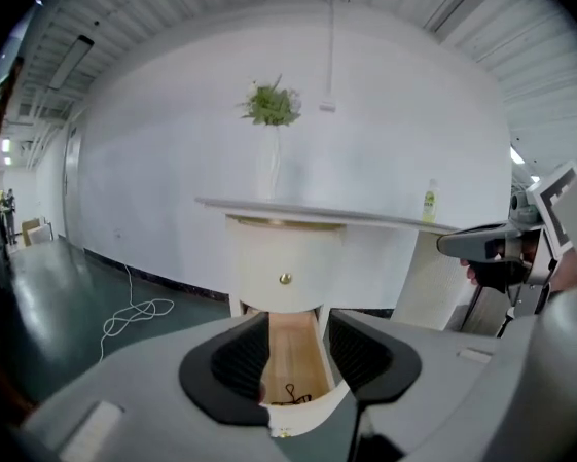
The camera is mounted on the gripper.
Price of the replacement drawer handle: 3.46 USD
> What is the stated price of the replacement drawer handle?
3.46 USD
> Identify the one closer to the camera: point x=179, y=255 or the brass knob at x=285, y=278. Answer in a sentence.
Looking at point x=179, y=255 and the brass knob at x=285, y=278, what sits nearer the lens is the brass knob at x=285, y=278.
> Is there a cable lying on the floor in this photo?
Yes, there is.
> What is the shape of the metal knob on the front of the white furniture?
Round.
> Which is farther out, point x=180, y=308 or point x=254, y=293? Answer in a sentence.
Comparing how far point x=180, y=308 and point x=254, y=293 are from the camera, the farther is point x=180, y=308.
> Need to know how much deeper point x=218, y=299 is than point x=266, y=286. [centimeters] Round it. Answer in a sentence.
The camera's distance to point x=218, y=299 is greater than its distance to point x=266, y=286 by 68 cm.
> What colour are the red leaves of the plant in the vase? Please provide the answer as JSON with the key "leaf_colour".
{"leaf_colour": "green, not red"}
